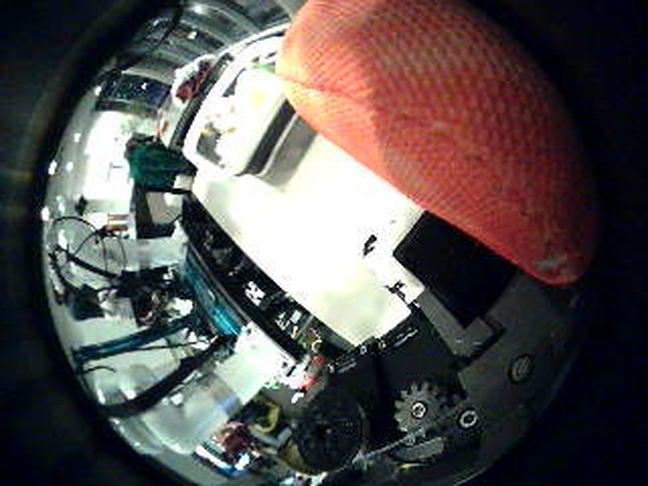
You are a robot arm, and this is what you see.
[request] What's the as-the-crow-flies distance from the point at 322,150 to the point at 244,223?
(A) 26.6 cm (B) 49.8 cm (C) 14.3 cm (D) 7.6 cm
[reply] (A) 26.6 cm
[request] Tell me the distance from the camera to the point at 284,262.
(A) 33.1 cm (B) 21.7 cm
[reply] (A) 33.1 cm
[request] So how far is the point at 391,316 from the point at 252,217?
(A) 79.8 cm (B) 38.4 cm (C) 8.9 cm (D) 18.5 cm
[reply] (B) 38.4 cm
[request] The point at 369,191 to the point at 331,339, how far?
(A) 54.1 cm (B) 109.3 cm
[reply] (B) 109.3 cm
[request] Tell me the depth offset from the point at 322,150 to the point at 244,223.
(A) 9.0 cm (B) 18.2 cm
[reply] (A) 9.0 cm
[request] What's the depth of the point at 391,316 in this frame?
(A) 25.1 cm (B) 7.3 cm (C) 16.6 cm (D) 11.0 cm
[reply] (A) 25.1 cm
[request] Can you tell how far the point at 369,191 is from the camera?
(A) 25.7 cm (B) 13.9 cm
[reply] (A) 25.7 cm
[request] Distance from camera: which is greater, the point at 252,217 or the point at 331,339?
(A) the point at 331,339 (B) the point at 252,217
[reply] (A) the point at 331,339
